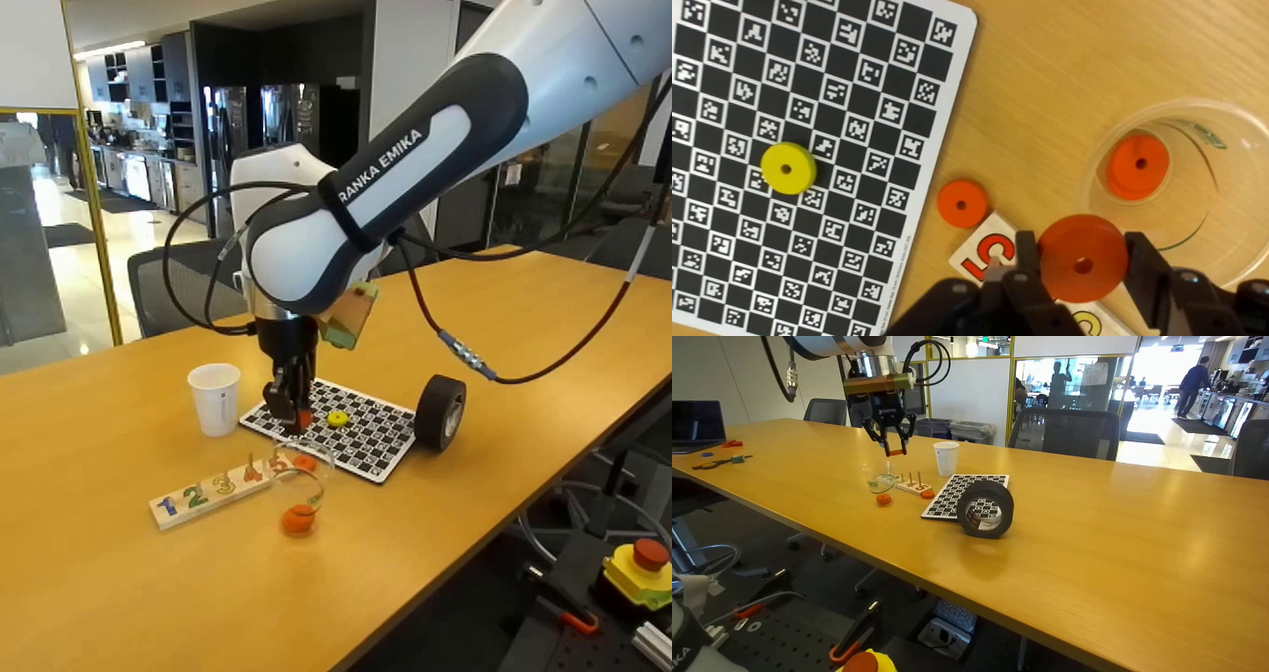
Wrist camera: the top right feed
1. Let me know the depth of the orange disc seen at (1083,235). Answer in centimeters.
Approximately 15.3 cm.
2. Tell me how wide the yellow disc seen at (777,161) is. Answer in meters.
Approximately 0.038 m.
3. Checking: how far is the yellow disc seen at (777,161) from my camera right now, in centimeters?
I'd estimate 28.6 cm.
